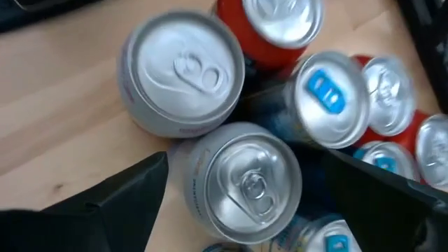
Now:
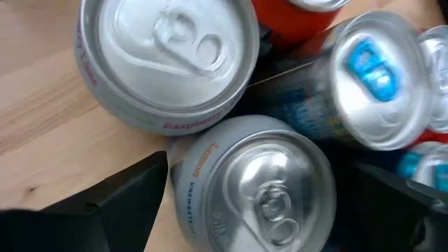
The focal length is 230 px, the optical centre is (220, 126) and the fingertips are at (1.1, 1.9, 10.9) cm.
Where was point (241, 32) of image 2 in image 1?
[233, 65]
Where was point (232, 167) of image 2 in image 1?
[223, 161]
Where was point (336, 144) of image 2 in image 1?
[301, 144]
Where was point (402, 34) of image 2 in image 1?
[347, 66]
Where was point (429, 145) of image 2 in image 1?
[373, 143]
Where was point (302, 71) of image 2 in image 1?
[277, 91]
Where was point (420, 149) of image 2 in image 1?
[366, 147]
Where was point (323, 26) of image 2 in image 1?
[294, 57]
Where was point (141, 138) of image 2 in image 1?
[149, 142]
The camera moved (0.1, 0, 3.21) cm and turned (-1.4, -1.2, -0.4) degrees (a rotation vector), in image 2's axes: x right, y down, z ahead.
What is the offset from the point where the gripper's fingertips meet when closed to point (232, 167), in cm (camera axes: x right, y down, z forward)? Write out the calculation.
In image 1: (223, 161)
Lens distortion: small
Without the rotation = (223, 161) rotated by (1.4, 1.2, 0.4) degrees = (228, 155)
Parallax in y = 155 - 167 = -12 px
Pixels from centre = 155 - 126 = 29 px
Depth = (focal length * move down - pixels from centre * move ahead) / parallax = (230 * 0 - 29 * 3.21) / (-12) = (0 - 93.09) / (-12) = -93.09 / (-12) = 7.8 cm
Right of the camera = (x - centre x) * depth / focal length = (232 - 220) * 7.8 / 230 = 0.4 cm
Down from the camera = (y - centre y) * depth / focal length = (167 - 126) * 7.8 / 230 = 1.4 cm
From the fingertips = (right, down, depth) - fingertips = (0.4, 1.4, 7.8) - (1.1, 1.9, 10.9) = (-0.7, -0.5, -3.1) cm
Is that point where the fingertips would close? maybe
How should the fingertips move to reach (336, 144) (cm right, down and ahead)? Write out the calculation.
In image 1: (301, 144)
Lens distortion: small
Without the rotation = (301, 144) rotated by (1.4, 1.2, 0.4) degrees = (306, 139)
Parallax in x = 306 - 336 = -30 px
Pixels from centre = 306 - 220 = 86 px
Depth = (focal length * move right - pixels from centre * move ahead) / parallax = (230 * 0.1 - 86 * 3.21) / (-30) = (23 - 276.06) / (-30) = -253.06 / (-30) = 8.4 cm
Right of the camera = (x - centre x) * depth / focal length = (336 - 220) * 8.4 / 230 = 4.2 cm
Down from the camera = (y - centre y) * depth / focal length = (144 - 126) * 8.4 / 230 = 0.7 cm
From the fingertips = (right, down, depth) - fingertips = (4.2, 0.7, 8.4) - (1.1, 1.9, 10.9) = (3.1, -1.2, -2.5) cm
Is that point where the fingertips would close? no
